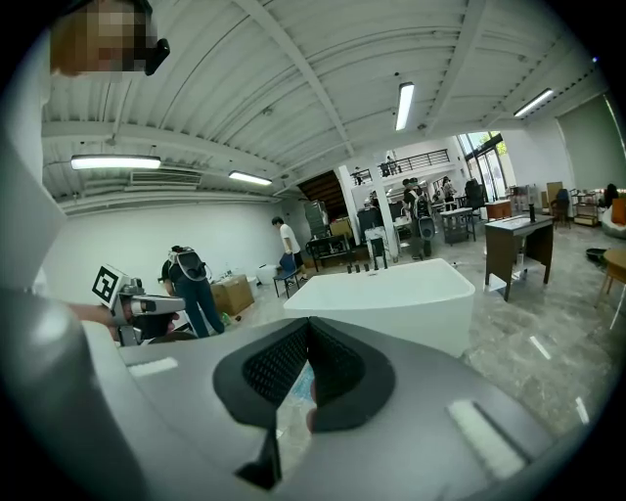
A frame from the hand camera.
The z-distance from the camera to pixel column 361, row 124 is 230 cm.
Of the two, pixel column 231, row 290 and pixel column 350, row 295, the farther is pixel column 231, row 290.
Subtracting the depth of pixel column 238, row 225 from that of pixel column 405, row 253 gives -80 cm.
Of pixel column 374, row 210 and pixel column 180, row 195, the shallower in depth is pixel column 180, row 195.
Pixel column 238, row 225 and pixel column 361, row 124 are 402 cm apart.
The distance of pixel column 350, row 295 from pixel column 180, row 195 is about 341 cm.
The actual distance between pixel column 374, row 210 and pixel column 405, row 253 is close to 138 cm.
